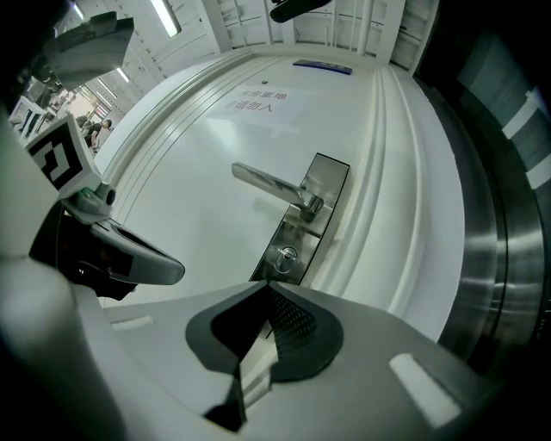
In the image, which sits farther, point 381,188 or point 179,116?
point 179,116

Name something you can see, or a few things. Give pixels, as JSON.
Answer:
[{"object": "keyhole", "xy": [284, 256]}, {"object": "dark metal panel", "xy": [508, 242]}]

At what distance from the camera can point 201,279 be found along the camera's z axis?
204mm

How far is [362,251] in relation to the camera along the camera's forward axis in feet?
0.48

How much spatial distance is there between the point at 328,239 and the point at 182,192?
315mm

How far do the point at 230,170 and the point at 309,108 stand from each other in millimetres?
271

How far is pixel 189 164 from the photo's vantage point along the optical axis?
0.28 metres

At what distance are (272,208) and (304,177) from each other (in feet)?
0.27

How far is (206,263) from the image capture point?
0.692 ft

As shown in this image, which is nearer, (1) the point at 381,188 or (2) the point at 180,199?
(1) the point at 381,188

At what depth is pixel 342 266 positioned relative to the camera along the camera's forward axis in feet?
0.50

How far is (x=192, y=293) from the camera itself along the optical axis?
0.651 feet

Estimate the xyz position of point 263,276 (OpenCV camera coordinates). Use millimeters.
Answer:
(-15, 82, 173)

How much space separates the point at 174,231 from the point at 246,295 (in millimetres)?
255

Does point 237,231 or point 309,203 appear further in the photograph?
point 237,231

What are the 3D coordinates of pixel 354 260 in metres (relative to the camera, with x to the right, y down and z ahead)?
(0.102, 0.054, 0.148)

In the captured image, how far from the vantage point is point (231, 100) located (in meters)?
0.35

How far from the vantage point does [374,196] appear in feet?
0.54
